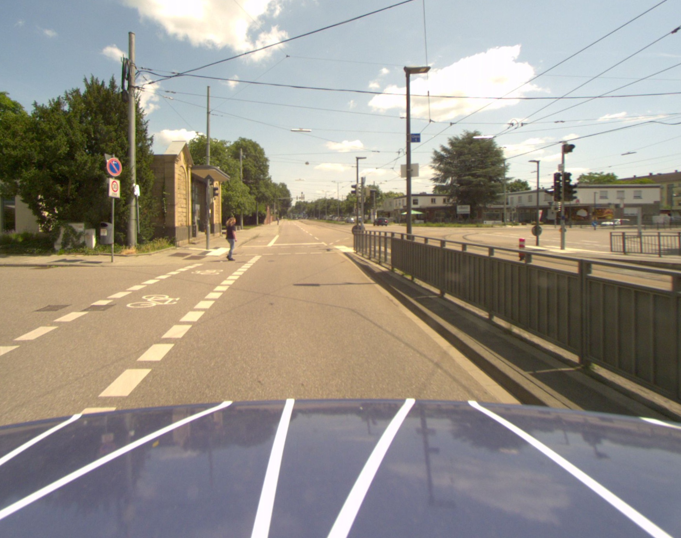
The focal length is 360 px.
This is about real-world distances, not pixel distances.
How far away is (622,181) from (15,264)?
83803 mm

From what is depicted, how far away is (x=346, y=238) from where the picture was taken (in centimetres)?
1781

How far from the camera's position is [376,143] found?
21512mm

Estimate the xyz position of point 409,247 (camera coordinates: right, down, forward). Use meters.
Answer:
(1.39, -0.49, 7.77)

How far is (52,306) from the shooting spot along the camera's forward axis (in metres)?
5.85

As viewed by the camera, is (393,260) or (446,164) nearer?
(393,260)

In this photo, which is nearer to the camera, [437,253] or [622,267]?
[437,253]

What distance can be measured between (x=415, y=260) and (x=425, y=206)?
75185 mm

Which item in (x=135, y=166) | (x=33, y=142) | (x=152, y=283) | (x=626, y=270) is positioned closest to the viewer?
(x=152, y=283)

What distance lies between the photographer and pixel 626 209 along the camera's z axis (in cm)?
5744

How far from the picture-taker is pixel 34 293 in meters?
6.83

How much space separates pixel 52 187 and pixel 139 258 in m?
4.07

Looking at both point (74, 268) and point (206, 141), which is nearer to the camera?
point (74, 268)

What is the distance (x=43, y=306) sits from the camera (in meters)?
5.87

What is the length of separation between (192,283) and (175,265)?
12.2ft

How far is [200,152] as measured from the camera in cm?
3035

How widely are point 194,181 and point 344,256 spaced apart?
13147 mm

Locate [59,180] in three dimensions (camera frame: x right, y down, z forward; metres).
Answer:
(-11.06, -3.40, 12.23)

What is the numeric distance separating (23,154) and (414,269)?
13523 mm

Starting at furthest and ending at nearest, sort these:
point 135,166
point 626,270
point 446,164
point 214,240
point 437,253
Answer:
point 446,164 → point 214,240 → point 135,166 → point 626,270 → point 437,253

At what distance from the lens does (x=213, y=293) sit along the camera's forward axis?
740cm

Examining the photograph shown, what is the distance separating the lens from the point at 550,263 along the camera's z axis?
10.7 metres

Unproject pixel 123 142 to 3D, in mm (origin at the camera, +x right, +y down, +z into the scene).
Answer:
(-8451, -4855, 12284)
